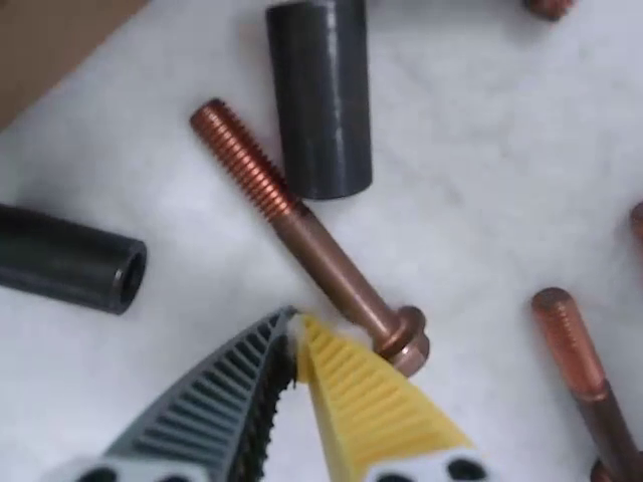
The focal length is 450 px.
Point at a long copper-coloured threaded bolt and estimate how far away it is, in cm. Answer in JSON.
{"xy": [396, 331], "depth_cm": 11.5}
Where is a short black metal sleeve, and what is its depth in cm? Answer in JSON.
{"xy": [54, 258], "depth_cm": 10.4}
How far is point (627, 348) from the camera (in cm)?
12.7
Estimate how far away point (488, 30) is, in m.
0.099
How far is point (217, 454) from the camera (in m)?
0.077
